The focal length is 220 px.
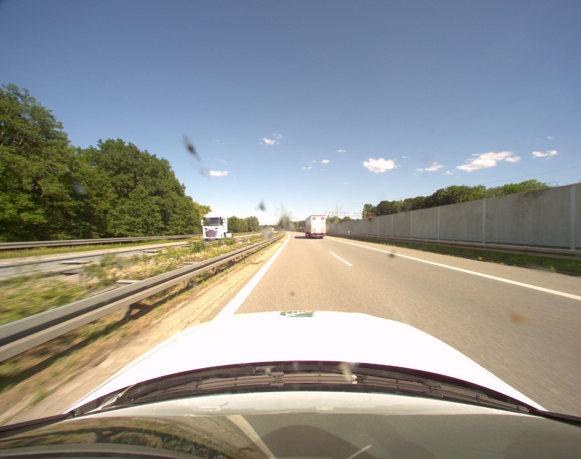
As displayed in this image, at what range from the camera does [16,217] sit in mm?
27024

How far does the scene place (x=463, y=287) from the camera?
5558 millimetres

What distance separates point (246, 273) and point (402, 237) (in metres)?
19.4

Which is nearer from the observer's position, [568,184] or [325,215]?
[568,184]

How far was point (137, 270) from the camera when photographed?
13.1 feet

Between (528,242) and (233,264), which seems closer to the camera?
(233,264)

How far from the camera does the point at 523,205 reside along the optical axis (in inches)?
415

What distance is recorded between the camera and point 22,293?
2.36 m

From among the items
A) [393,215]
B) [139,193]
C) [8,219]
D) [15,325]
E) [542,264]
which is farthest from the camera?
[139,193]

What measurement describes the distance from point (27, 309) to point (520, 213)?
16.2 m

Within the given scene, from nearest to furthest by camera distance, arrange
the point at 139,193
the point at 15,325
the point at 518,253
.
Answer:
the point at 15,325 < the point at 518,253 < the point at 139,193

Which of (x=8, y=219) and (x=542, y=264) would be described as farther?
(x=8, y=219)

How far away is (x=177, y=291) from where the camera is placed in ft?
16.8

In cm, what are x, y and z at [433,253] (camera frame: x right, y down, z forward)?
(845, 152, 1319)

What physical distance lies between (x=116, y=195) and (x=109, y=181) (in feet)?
9.87

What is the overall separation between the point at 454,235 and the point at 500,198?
13.2 feet

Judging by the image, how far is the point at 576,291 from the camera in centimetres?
505

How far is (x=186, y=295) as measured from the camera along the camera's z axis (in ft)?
16.2

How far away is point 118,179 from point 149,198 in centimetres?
1057

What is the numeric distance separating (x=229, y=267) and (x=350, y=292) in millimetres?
5127

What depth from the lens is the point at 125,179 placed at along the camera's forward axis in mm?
46446

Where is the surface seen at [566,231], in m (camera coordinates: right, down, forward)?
(11.10, 0.13, 8.88)

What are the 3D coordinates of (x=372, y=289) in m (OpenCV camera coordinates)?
(1.95, 1.52, 5.45)
